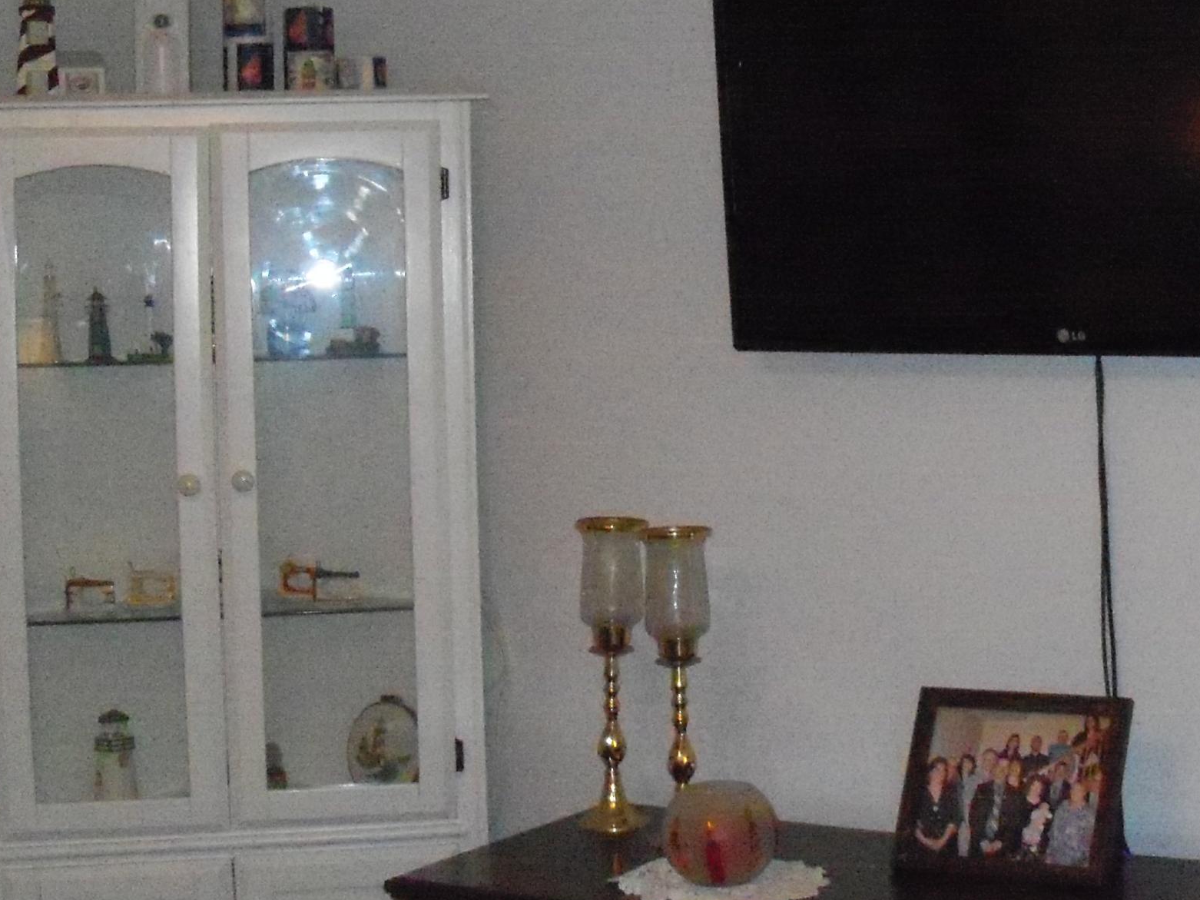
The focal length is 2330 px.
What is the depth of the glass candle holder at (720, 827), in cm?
293.0
